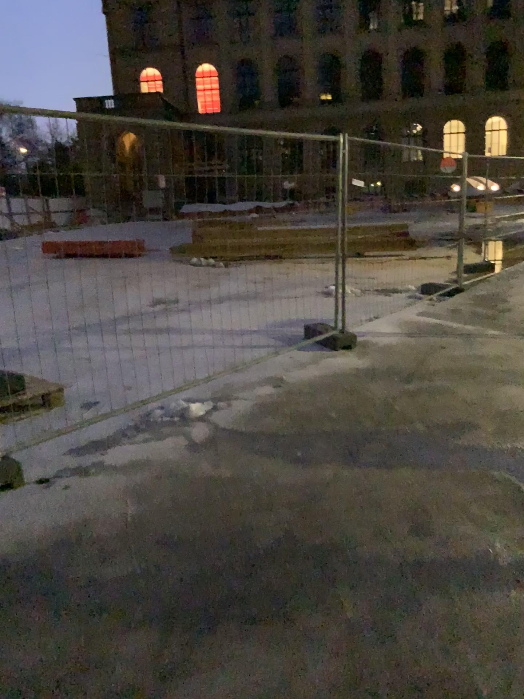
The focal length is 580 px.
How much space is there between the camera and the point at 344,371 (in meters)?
4.75

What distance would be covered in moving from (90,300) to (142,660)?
7.15 ft

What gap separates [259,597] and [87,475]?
140cm

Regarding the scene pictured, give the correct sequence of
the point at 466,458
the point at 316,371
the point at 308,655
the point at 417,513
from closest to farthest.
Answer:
the point at 308,655 < the point at 417,513 < the point at 466,458 < the point at 316,371

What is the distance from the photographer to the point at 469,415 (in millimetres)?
3889

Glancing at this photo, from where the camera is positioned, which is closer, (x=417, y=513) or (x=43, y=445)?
(x=417, y=513)

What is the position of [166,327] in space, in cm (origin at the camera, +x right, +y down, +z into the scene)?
(-65, -10, 400)

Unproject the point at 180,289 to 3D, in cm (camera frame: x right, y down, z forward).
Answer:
(-56, -36, 403)

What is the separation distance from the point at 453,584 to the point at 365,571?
33 centimetres

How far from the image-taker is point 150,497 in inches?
116

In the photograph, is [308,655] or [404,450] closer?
[308,655]

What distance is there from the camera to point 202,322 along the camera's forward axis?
13.9 feet

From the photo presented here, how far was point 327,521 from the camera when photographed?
106 inches

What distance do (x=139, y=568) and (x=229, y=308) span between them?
236cm

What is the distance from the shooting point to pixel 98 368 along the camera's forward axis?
11.9 feet

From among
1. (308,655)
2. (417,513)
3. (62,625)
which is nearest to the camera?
(308,655)

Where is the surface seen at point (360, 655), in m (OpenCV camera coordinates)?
(0.33, 1.03, 1.90)

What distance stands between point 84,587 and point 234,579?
0.59m

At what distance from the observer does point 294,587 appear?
2254 mm

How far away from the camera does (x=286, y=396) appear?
429 cm

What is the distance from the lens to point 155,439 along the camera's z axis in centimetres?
363

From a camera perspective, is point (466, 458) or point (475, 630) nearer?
point (475, 630)

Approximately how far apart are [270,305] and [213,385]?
2.61 feet
